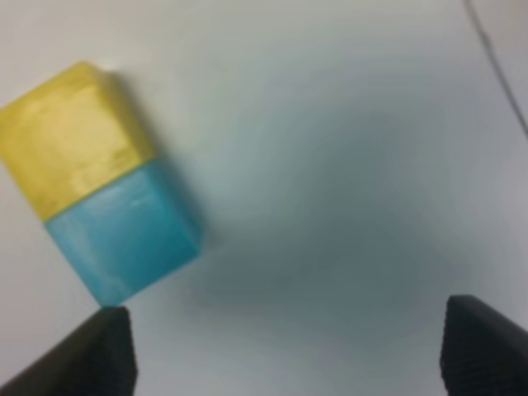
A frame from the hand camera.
### If you swept your eyes down from the top edge of the picture, which of the small plain blue cube seen at 127,235 or the yellow cube seen at 72,136 would you come to first?
the yellow cube

### Suppose the picture is shown in a mirror. Does the yellow cube seen at 72,136 then appear on the left?
no

### With scissors working down from the picture's top, which of the small plain blue cube seen at 127,235 or the yellow cube seen at 72,136 do they reach first?
the yellow cube

